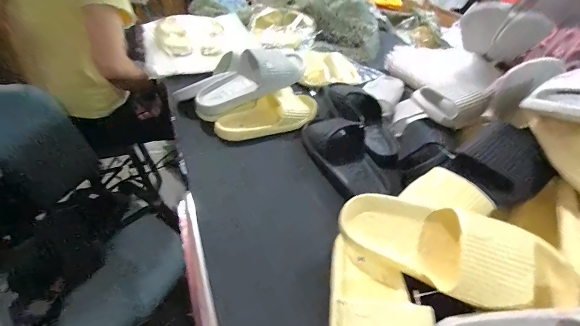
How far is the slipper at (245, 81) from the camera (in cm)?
67.3
